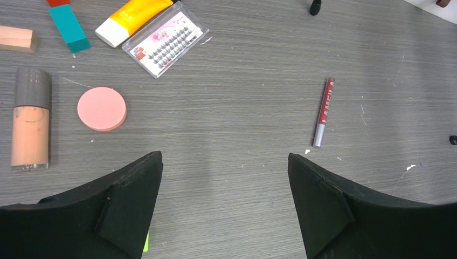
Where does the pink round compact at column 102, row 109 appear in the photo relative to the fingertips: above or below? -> above
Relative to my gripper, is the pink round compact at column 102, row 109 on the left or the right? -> left
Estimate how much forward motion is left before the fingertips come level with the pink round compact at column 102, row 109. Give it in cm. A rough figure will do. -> approx. 12 centimeters
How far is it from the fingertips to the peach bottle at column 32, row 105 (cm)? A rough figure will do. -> approx. 25 centimeters
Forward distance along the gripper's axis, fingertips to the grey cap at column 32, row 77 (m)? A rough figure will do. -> approx. 0.13 meters
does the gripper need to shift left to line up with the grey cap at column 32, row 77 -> yep
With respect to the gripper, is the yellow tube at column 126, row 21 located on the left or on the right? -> left
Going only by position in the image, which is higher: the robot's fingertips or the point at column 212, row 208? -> the robot's fingertips
